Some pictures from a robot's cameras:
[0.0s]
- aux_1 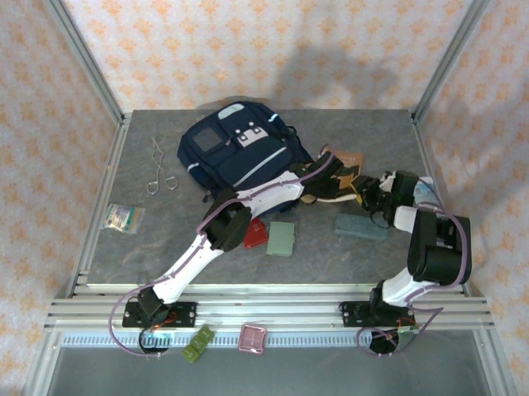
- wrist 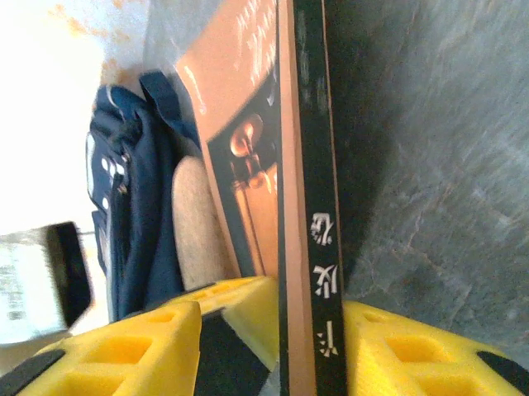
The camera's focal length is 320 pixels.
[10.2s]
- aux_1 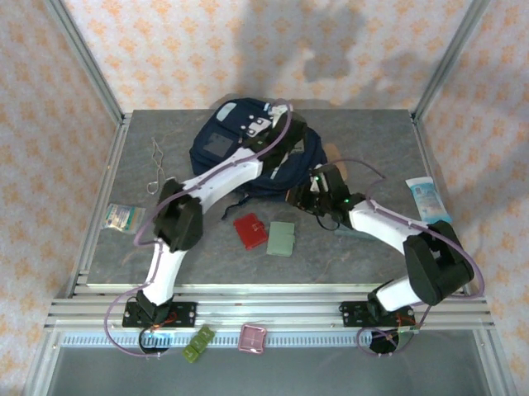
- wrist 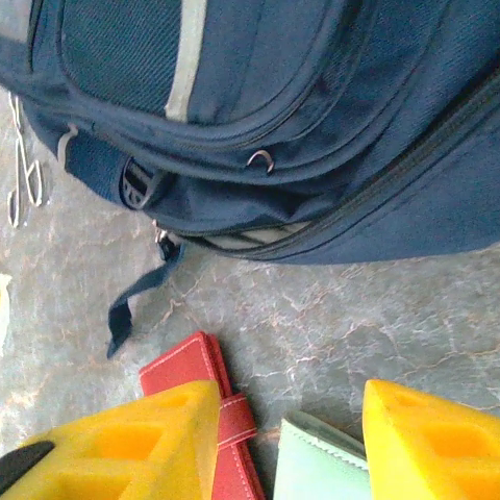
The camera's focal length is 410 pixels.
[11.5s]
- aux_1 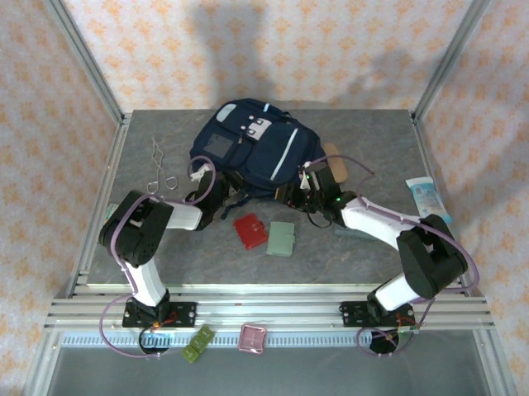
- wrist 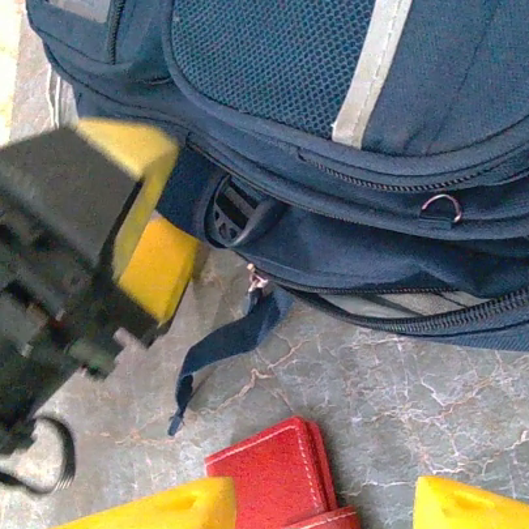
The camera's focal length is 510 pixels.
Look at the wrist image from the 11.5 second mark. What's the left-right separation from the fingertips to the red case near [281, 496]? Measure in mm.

19mm to the left

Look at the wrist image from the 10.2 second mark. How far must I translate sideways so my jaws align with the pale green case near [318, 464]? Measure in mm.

11mm to the right

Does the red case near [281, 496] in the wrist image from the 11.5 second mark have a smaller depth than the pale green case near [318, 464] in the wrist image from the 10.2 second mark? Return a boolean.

false

